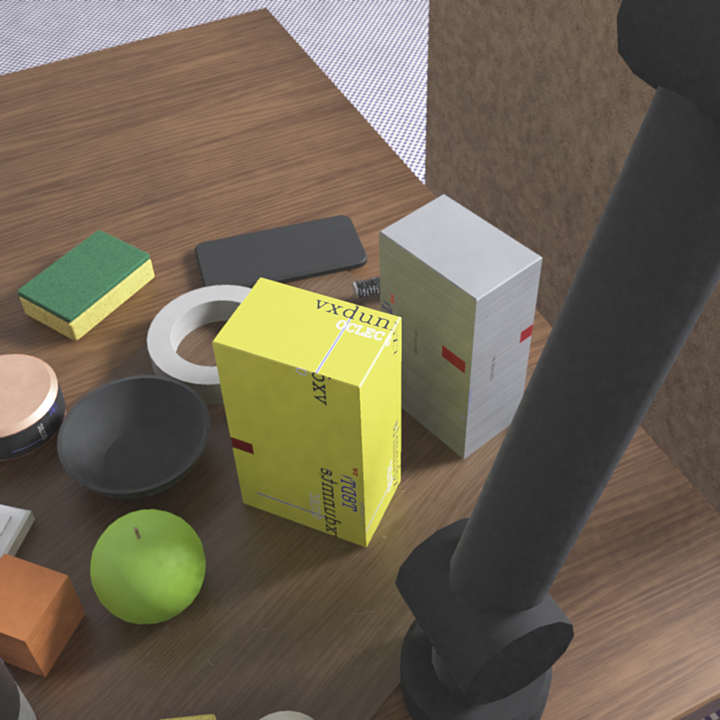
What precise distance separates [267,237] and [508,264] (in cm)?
32.6

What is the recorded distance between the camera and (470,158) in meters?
1.390

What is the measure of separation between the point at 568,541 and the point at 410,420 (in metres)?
0.295

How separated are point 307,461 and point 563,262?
701 millimetres

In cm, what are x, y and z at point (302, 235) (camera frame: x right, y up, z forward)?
(-5.2, 11.4, 91.1)

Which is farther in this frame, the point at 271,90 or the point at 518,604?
the point at 271,90

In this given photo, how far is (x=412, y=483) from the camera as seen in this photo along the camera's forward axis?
2.385 feet

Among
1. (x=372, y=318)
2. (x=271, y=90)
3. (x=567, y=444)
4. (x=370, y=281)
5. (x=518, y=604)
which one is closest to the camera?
(x=567, y=444)

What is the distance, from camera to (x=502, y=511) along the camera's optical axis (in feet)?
1.569

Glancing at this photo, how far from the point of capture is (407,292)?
2.237 feet

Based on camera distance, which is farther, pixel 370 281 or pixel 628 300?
pixel 370 281

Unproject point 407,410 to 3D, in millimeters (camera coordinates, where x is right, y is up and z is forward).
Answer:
(37, -39, 770)

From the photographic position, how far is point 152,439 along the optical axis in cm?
75.7

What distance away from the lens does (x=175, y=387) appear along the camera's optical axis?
0.755m

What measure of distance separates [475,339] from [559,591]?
0.179 m

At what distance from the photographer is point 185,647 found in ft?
2.109

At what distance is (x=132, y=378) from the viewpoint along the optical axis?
75.8 cm
